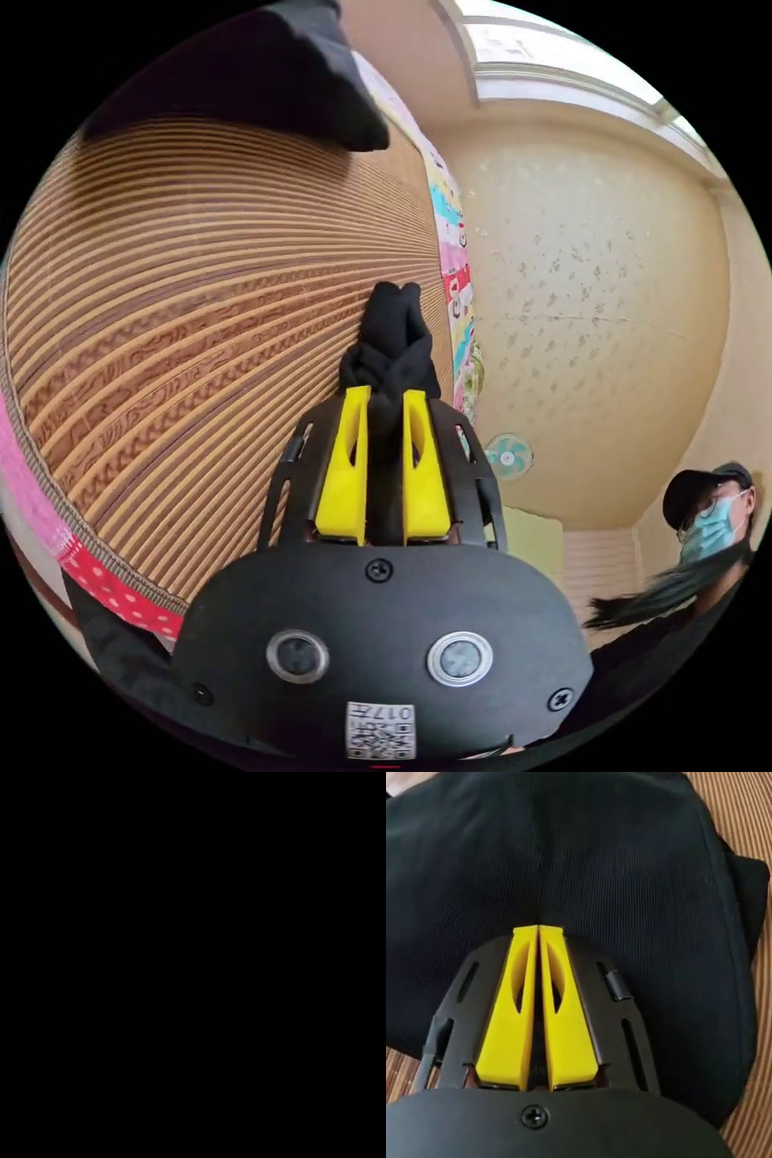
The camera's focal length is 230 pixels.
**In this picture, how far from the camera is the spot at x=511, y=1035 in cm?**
7.1 cm

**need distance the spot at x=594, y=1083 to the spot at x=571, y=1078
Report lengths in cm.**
0.7 cm

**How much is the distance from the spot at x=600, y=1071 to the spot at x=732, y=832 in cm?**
25.5 cm

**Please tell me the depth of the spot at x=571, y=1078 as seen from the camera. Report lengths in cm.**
6.5 cm

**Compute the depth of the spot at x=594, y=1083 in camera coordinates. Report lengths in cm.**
6.7 cm

